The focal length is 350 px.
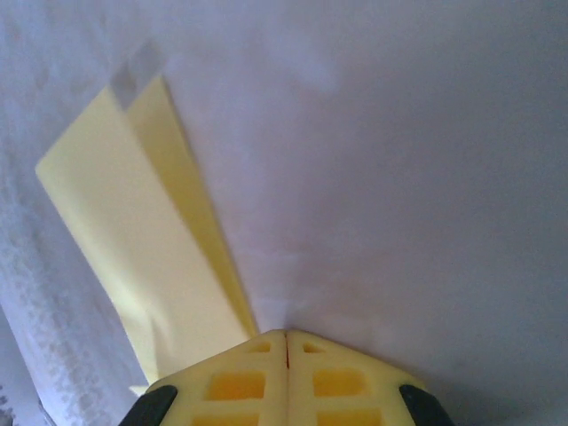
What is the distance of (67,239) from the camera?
0.657 ft

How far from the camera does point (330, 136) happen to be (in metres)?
0.067

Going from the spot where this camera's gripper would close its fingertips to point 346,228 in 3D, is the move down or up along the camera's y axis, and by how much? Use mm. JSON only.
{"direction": "up", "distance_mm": 33}

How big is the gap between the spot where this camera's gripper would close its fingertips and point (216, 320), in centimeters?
2.9

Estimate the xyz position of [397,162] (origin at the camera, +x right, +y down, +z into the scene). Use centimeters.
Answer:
(1.9, -0.9, 6.0)

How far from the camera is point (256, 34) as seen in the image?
0.232 ft

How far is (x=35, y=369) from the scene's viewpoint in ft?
1.633

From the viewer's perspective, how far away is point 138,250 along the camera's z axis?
135 mm

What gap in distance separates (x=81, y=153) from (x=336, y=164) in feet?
0.405

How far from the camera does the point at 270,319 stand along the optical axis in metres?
0.097

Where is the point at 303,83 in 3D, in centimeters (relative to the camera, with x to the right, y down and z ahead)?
(0.4, -2.6, 6.7)

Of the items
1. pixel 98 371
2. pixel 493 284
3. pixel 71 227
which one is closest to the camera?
pixel 493 284

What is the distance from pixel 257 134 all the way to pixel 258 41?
0.062 ft

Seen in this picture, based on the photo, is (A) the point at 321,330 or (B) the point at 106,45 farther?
(B) the point at 106,45

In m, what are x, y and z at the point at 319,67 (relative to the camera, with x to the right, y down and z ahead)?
(0.007, -0.028, 0.064)

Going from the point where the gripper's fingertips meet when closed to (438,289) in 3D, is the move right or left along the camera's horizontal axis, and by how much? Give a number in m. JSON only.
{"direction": "right", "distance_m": 0.027}

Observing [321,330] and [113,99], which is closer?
[321,330]

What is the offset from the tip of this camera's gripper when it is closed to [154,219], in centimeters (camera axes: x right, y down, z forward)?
(-4.4, -3.4, 2.4)

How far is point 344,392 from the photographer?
0.236 feet

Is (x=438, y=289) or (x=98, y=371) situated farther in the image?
(x=98, y=371)

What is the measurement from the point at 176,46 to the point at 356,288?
0.242 ft

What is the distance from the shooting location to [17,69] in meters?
0.168

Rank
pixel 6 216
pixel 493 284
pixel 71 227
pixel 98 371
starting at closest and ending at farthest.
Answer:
pixel 493 284, pixel 71 227, pixel 98 371, pixel 6 216

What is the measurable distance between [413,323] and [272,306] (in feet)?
0.129

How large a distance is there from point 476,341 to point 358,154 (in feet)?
0.128

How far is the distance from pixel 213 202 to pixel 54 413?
1.929 ft

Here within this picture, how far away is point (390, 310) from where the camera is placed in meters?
0.070
